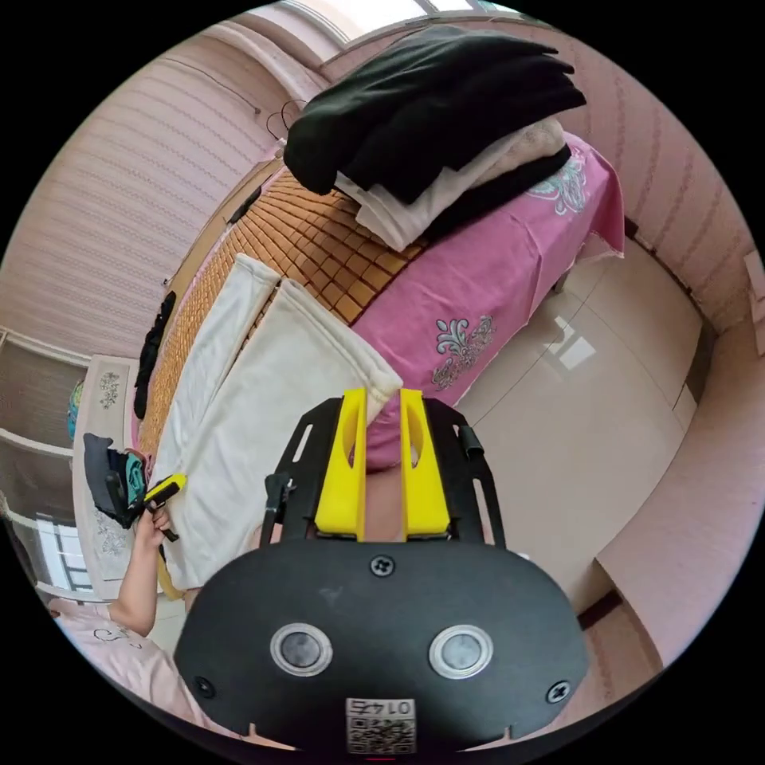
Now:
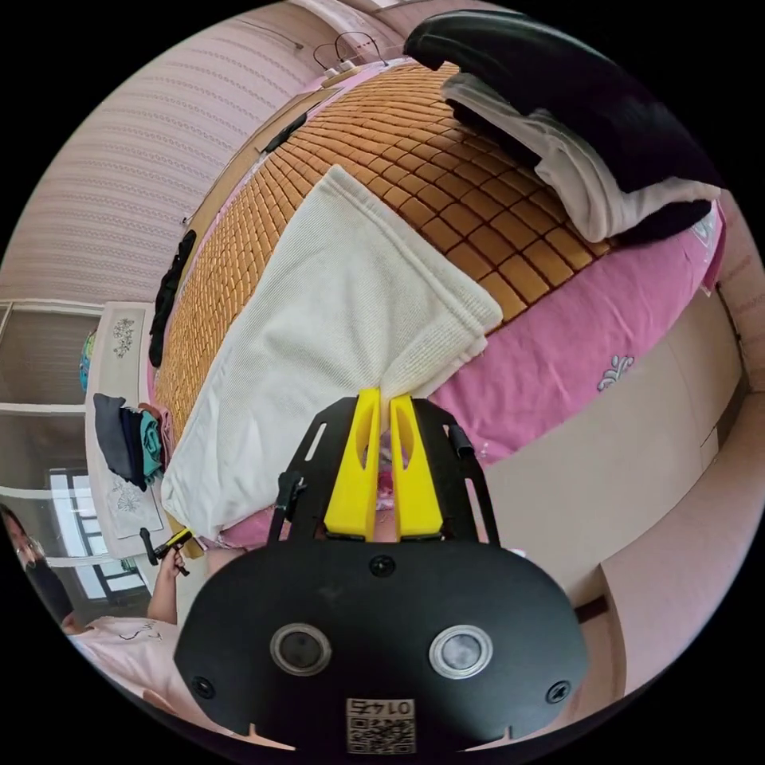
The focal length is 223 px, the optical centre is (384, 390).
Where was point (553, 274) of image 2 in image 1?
[377, 283]
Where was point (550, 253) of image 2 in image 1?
[376, 270]
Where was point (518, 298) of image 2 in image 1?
[358, 306]
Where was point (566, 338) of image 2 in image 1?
[388, 319]
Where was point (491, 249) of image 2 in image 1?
[344, 281]
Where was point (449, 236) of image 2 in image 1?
[324, 280]
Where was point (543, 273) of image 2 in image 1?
[371, 285]
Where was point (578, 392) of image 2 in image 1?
[413, 355]
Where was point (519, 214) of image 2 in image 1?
[362, 252]
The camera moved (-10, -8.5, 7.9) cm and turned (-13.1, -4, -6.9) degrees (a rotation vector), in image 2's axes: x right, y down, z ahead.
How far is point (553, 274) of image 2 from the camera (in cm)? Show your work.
Same point in image 1: (377, 283)
Lens distortion: too large to triangulate
Depth by eye ≈ 12.5 cm
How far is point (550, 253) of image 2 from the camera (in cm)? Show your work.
Same point in image 1: (376, 270)
Lens distortion: too large to triangulate
Depth by eye ≈ 12.3 cm
